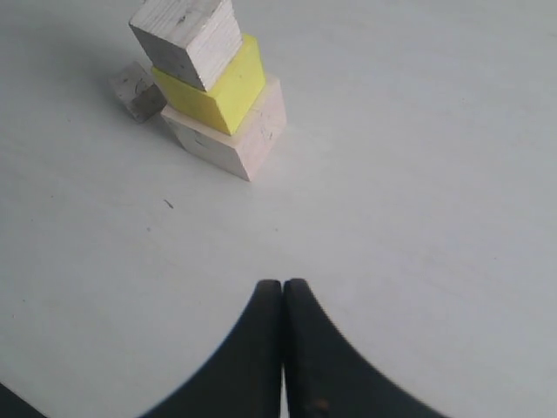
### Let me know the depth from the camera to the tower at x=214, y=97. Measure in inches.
About 12.5 inches.

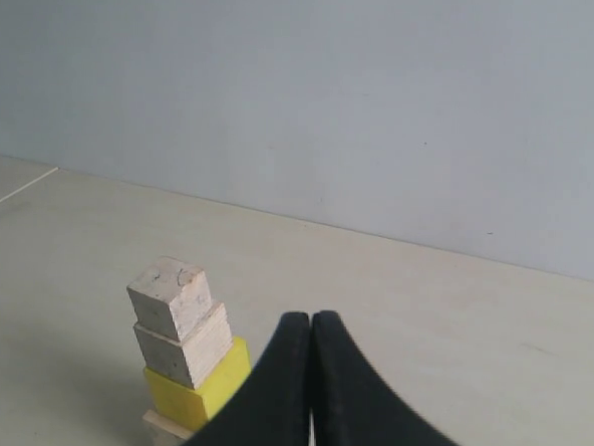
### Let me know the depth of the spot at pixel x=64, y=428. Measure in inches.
About 20.8 inches.

